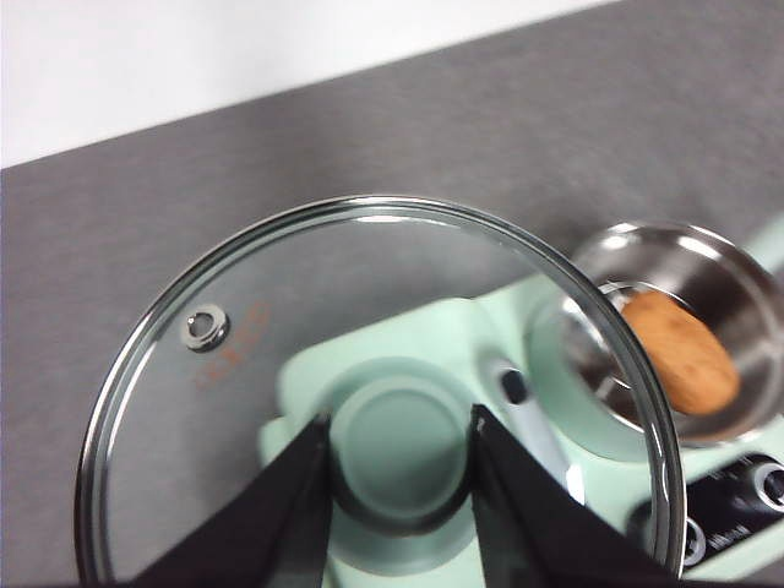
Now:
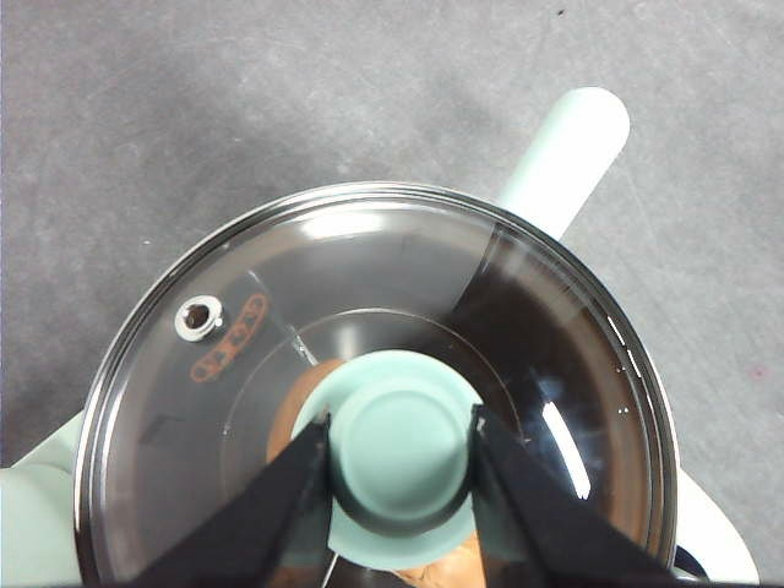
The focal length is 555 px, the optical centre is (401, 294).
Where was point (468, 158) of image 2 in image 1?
hidden
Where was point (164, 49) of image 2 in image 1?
[530, 134]
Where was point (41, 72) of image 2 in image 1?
[462, 129]
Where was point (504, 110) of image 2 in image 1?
[722, 220]
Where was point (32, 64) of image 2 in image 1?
[458, 123]
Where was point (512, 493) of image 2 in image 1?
on the gripper
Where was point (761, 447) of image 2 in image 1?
out of view
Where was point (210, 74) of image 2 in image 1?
[552, 154]
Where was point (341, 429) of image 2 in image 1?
moved
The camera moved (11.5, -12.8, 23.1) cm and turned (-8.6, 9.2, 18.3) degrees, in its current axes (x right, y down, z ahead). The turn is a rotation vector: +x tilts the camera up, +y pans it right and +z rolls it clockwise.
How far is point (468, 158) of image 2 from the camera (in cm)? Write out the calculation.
Match in image 1: hidden, so can't triangulate
Depth by eye ≈ 34.2 cm
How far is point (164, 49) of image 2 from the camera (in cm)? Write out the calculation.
Match in image 1: (530, 134)
Lens distortion: small
With the camera's turn undone = (530, 134) rotated by (8.6, -9.2, -18.3) degrees = (373, 23)
Shift in x = 373 - 164 = 209 px
Pixels from centre = 373 - 401 = -28 px
Depth = (focal length × move right - pixels from centre × move ahead) / shift = (555 × 11.5 - (-28) × 23.1) / 209 = (6382.5 - (-646.8)) / 209 = 7029.3 / 209 = 33.6 cm
